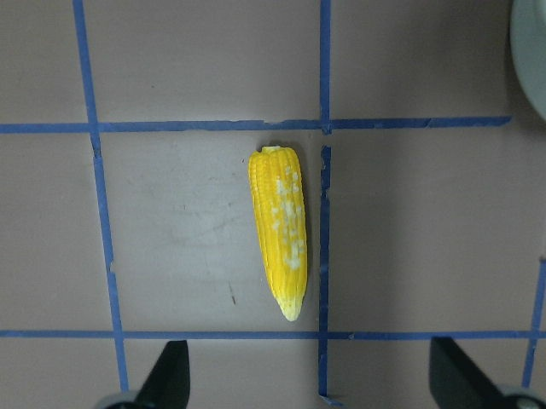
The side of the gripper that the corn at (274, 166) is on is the left.
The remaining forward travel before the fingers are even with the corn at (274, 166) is 21.6 centimeters.
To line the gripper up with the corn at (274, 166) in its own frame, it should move 1.4 centimeters to the left and 7.2 centimeters up.
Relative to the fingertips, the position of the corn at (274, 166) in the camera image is higher.
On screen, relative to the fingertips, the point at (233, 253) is higher.
